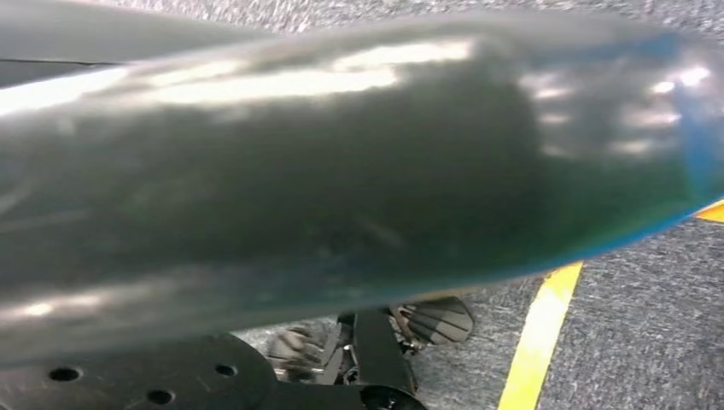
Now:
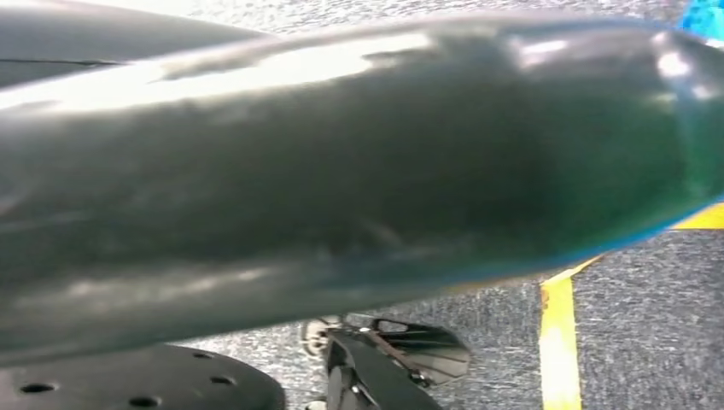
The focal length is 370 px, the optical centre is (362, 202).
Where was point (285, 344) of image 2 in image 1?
hidden
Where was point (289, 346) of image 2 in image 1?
hidden
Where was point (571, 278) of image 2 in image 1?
hidden
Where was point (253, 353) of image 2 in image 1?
hidden
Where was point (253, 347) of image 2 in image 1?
hidden
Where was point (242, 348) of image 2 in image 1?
hidden
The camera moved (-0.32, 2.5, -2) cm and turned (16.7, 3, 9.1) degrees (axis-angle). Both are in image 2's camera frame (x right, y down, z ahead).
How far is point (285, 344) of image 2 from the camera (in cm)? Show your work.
Same point in image 1: hidden, so can't triangulate
Estimated depth ≈ 23.0 cm
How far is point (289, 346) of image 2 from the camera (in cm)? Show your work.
Same point in image 1: hidden, so can't triangulate
Estimated depth ≈ 23.0 cm
